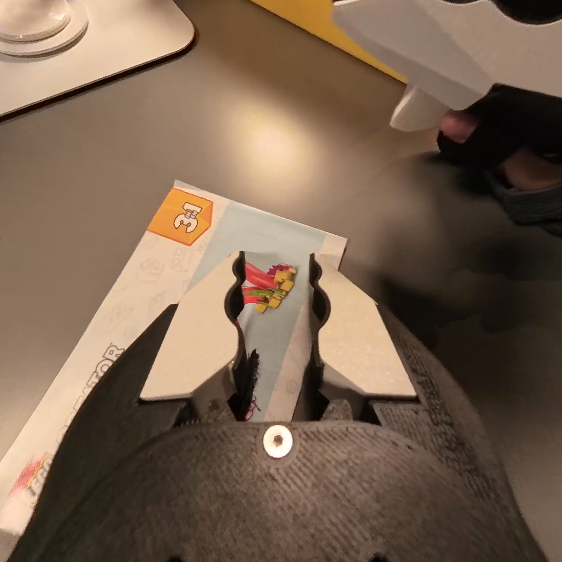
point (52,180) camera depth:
162 mm.
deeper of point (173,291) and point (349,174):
Point (349,174).
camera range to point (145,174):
168 mm.
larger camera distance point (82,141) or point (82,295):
Point (82,141).
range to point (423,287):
156 mm.
